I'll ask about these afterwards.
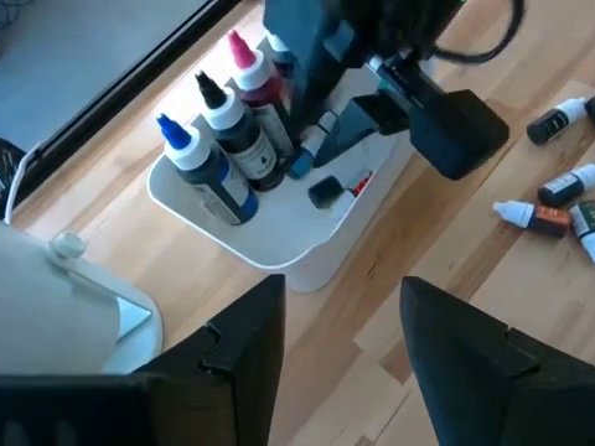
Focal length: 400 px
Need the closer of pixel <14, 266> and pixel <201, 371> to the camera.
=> pixel <201, 371>
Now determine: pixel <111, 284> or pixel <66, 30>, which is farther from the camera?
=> pixel <66, 30>
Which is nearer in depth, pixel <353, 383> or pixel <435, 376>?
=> pixel <435, 376>
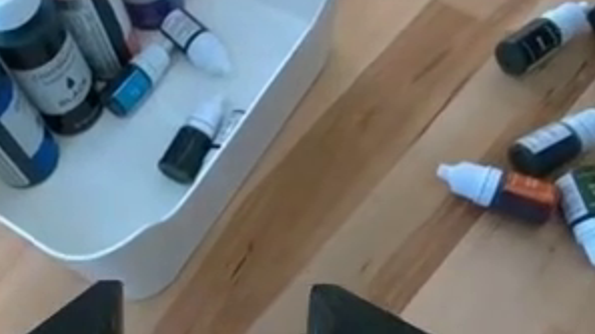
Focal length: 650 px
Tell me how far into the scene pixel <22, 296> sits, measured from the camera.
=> 299 mm
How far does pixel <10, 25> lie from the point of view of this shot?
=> 269 mm
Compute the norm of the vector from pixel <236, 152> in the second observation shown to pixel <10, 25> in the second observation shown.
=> 115 mm
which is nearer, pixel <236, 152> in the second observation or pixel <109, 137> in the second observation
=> pixel <236, 152> in the second observation
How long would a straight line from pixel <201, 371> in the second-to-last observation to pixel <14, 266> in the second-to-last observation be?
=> 203 mm
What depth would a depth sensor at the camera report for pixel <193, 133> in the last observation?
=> 318 mm
